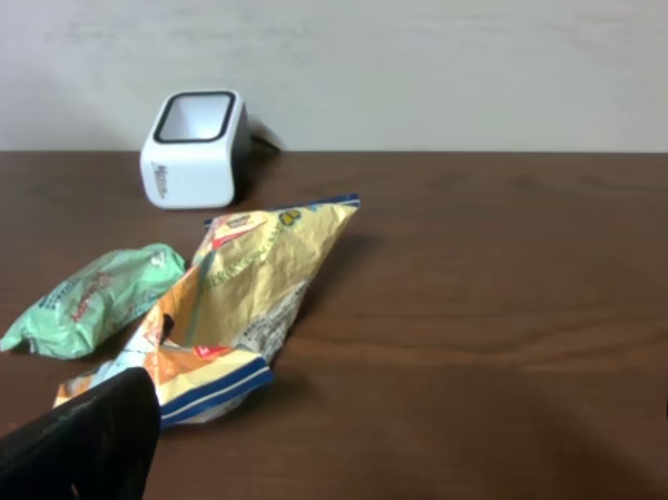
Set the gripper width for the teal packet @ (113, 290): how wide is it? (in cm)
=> 4.9 centimeters.
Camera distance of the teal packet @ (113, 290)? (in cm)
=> 34.1 centimeters.
